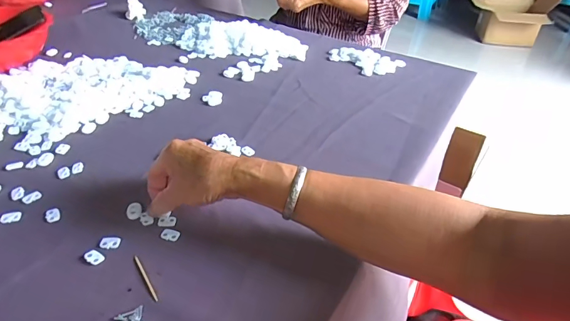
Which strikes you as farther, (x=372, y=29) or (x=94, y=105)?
(x=372, y=29)

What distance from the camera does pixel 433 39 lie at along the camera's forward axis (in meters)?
2.55

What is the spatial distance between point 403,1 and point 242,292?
34.11 inches

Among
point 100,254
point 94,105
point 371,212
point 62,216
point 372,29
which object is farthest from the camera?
point 372,29

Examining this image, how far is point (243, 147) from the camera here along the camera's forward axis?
534 mm

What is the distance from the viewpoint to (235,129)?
1.887 ft

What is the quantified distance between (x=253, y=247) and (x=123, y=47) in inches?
25.60

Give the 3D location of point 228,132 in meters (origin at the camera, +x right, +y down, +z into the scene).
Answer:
(-0.082, -0.041, 0.568)

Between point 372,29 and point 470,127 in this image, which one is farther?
point 470,127

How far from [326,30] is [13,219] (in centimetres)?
86.5

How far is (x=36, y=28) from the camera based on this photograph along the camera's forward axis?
0.70 m

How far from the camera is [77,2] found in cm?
113.6

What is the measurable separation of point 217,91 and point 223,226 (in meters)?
0.30

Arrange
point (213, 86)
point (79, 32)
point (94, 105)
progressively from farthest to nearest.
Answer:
point (79, 32)
point (213, 86)
point (94, 105)

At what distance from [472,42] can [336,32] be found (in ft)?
5.74

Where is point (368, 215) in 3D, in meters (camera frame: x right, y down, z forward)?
(0.073, 0.048, 0.337)

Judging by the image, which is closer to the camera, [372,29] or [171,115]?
[171,115]

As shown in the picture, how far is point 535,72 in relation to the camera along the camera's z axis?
2280mm

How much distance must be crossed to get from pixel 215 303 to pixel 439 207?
0.696 ft

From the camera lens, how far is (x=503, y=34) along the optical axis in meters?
2.44

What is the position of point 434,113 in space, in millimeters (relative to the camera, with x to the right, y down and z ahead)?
(242, -76, 629)

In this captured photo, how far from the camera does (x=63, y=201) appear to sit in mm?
444

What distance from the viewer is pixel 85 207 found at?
43.8cm
